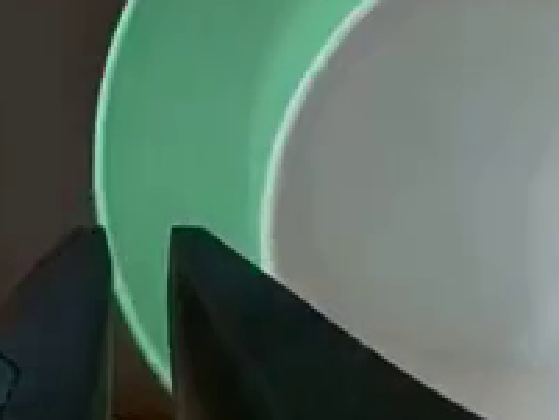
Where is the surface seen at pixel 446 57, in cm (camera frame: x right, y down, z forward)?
(5.3, -5.1, 31.4)

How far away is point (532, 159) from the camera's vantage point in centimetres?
33.5

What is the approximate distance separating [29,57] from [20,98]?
15 millimetres

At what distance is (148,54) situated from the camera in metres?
0.279

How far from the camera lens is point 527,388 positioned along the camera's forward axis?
1.066ft

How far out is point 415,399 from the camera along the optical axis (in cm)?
7.1

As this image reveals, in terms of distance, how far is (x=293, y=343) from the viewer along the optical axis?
79 mm

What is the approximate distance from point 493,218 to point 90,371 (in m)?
0.277

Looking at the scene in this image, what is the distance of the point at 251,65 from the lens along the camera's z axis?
307 millimetres

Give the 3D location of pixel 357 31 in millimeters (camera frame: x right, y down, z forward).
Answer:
(20, -48, 251)

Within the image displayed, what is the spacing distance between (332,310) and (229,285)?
233mm

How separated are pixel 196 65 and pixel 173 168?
35 mm

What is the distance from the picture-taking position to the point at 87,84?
30.9 centimetres

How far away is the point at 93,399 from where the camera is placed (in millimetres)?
74

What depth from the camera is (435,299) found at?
0.333m

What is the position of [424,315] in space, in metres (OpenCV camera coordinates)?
(0.046, 0.035, 0.332)
